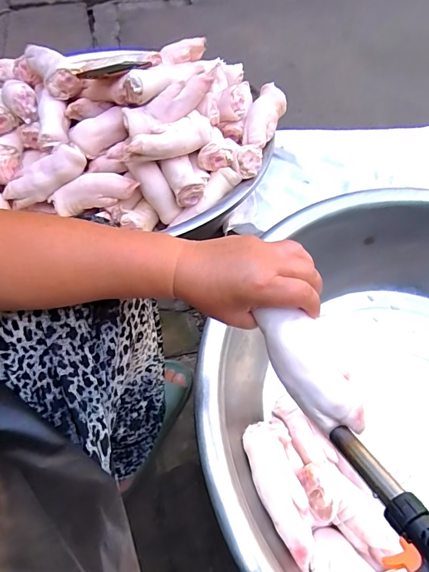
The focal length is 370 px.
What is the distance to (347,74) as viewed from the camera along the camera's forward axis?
1.415 meters

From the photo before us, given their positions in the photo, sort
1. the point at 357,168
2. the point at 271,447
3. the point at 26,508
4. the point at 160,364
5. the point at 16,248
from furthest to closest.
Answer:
the point at 357,168 > the point at 271,447 > the point at 160,364 > the point at 16,248 > the point at 26,508

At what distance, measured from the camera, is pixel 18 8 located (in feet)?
5.138

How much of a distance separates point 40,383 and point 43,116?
0.592m

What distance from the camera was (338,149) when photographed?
1.075 meters

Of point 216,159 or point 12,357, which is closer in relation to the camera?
point 12,357

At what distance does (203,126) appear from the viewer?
733 mm

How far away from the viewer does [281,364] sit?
0.344m

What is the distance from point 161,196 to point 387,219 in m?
0.448

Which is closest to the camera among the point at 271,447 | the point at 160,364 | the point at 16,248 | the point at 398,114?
the point at 16,248

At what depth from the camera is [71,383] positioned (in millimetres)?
355

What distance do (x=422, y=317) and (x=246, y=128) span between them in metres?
0.568

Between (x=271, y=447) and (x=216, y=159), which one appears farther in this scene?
(x=216, y=159)

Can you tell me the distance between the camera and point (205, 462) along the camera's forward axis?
0.484 m

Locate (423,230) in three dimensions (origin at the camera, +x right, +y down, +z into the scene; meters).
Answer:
(0.409, -0.108, 0.732)

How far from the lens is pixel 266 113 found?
0.811 meters

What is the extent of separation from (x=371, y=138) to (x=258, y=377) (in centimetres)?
78.9

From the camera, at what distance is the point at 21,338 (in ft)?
1.172

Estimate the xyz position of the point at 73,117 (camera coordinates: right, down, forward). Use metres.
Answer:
(-0.286, -0.342, 0.756)

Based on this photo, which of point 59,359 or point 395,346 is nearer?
point 59,359

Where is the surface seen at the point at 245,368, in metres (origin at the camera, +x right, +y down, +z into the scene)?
(0.058, 0.154, 0.697)

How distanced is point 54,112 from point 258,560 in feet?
2.640

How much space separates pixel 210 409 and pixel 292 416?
0.211 meters
